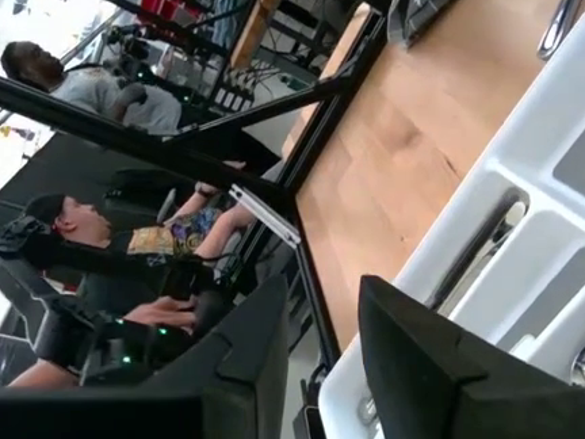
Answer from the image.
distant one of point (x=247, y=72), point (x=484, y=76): Point (x=247, y=72)
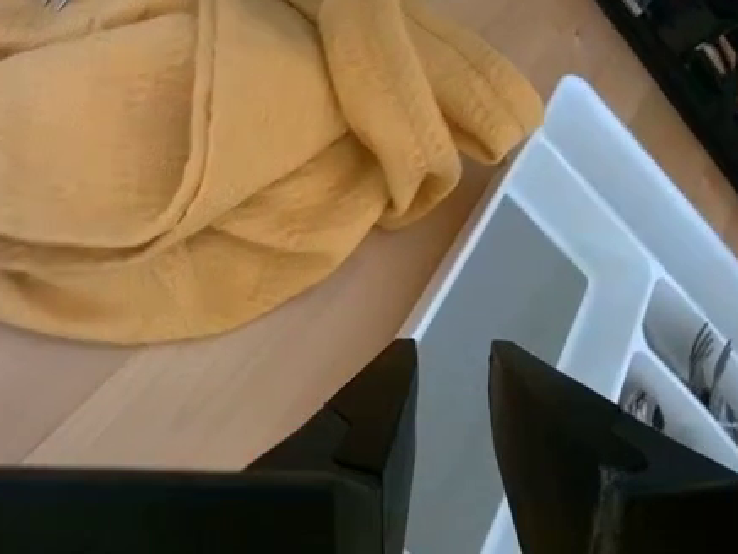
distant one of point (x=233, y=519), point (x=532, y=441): Point (x=532, y=441)
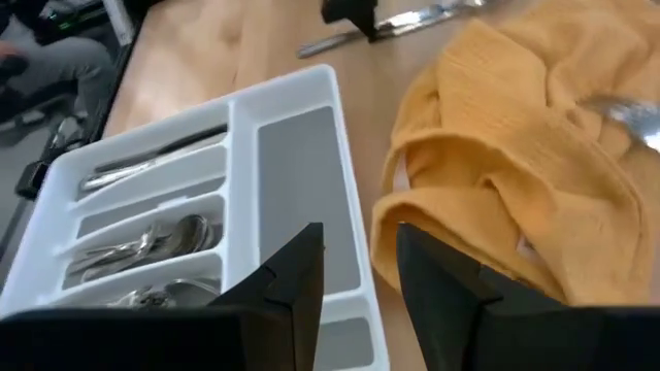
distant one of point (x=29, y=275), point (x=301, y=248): Point (x=29, y=275)
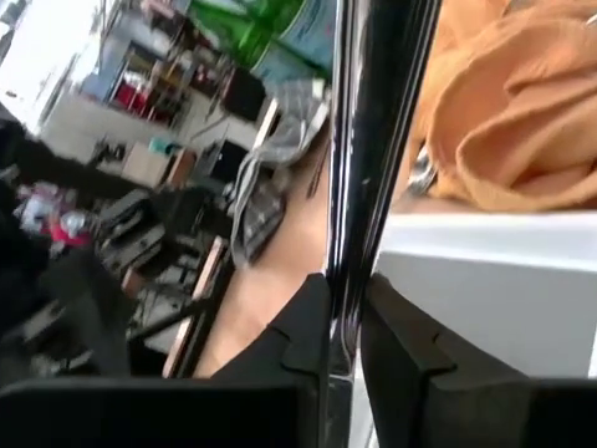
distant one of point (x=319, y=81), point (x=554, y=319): Point (x=319, y=81)
